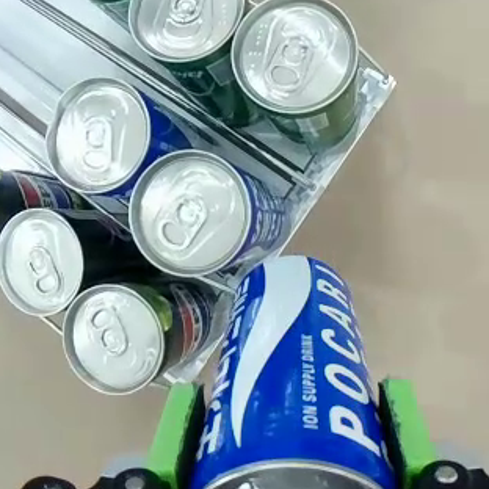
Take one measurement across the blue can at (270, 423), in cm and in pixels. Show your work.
Actual span ≈ 4.2 cm
Opposite edges: (206, 423), (380, 423)
Span in pixels = 380 - 206 = 174 px
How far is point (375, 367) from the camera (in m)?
0.36
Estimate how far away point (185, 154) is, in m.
0.23
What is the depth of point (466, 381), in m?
0.35
